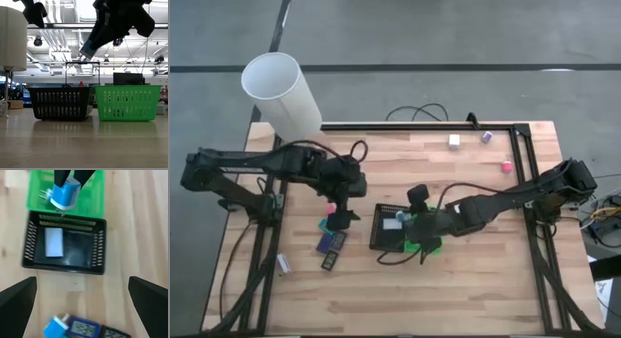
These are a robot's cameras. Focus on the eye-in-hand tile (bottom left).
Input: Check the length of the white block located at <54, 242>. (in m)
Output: 0.063
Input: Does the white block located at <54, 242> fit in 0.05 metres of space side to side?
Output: yes
